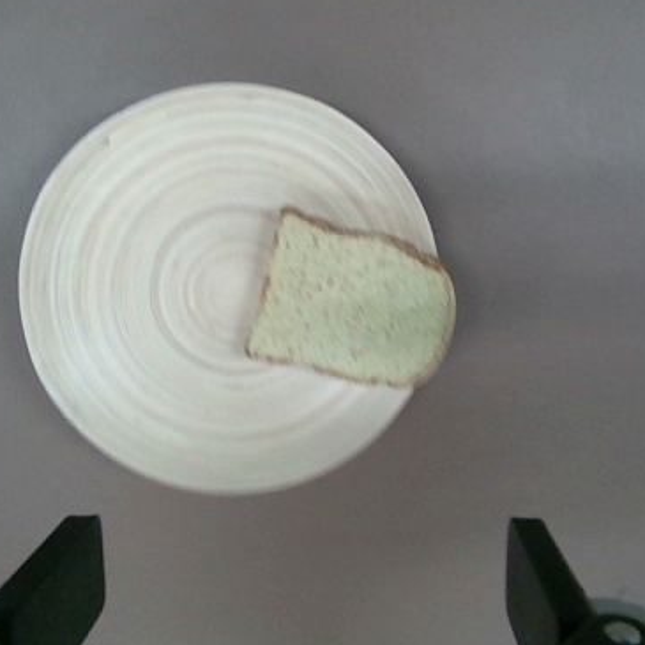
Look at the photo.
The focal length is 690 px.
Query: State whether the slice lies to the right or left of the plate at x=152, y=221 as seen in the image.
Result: right
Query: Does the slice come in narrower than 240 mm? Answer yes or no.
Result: yes
